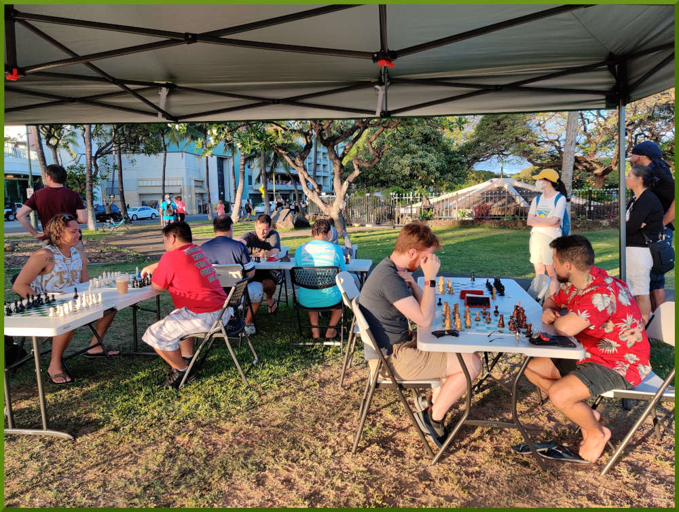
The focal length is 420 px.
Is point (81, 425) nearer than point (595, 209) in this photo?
Yes

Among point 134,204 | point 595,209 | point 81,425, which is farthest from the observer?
point 134,204

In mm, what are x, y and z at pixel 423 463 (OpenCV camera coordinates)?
(534, 1318, 2643)

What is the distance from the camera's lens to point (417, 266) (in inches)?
107

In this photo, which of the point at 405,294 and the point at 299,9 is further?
the point at 299,9

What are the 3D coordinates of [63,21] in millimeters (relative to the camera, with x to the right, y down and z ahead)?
(-2154, -1828, 3240)

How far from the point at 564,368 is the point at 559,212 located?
2.55 m

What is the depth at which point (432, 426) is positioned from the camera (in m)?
2.85

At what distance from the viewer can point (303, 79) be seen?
489 cm

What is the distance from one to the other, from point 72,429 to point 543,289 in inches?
150

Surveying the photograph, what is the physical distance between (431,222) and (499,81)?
1453 centimetres

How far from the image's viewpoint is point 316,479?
2492 mm

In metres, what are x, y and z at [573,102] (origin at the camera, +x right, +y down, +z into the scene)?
(2.89, -1.89, 5.12)

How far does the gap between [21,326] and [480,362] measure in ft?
9.83

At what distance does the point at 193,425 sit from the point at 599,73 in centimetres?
526

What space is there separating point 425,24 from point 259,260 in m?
3.38

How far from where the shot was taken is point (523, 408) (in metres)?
3.34

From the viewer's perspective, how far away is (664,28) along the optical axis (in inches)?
139

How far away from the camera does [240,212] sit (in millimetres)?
33750

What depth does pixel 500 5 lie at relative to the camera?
3.19 m

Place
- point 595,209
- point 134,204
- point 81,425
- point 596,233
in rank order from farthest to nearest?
point 134,204 > point 595,209 > point 596,233 > point 81,425

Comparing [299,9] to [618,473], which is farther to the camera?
[299,9]

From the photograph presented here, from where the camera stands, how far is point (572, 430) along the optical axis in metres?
3.03
